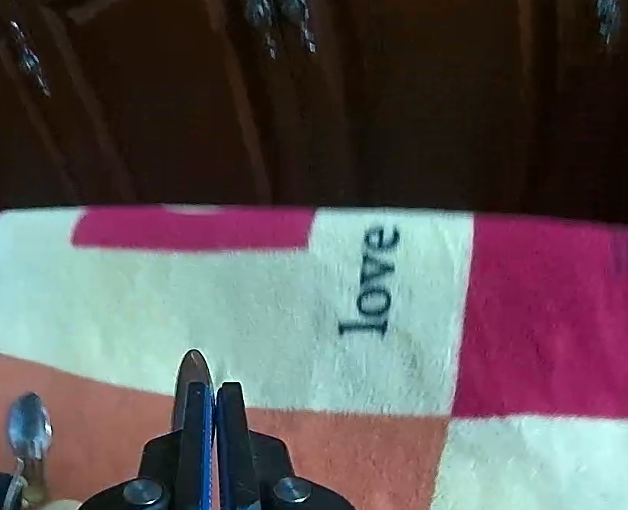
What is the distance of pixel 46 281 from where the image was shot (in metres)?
0.282

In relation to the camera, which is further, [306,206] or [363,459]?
[306,206]

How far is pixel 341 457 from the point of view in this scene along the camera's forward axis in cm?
20.5

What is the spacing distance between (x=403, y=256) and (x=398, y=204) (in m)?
0.493

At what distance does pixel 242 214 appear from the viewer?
0.265m

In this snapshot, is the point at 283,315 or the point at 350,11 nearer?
the point at 283,315

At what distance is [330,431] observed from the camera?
0.215 meters

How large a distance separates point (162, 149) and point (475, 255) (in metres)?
0.618

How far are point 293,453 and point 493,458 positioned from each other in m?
0.096

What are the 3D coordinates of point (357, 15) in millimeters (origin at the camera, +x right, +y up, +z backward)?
(68, 292, -527)

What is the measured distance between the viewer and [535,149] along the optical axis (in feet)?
1.954

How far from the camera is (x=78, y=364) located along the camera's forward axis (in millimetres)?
258

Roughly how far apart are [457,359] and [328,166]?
511 mm

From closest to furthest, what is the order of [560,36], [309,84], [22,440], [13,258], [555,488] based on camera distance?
[555,488] → [22,440] → [13,258] → [560,36] → [309,84]

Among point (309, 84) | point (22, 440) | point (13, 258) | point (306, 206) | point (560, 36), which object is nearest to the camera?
point (22, 440)

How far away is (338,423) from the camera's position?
21.8 centimetres

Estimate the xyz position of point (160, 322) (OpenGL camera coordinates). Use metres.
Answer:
(-0.088, -0.039, -0.258)

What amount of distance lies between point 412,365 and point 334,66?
46.6cm

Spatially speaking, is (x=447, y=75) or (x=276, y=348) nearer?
(x=276, y=348)

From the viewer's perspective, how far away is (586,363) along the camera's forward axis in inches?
7.88

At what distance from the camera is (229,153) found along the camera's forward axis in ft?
2.326

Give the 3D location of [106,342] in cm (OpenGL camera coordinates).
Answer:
(-12.4, -5.3, -26.2)

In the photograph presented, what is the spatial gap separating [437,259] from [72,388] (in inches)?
8.68
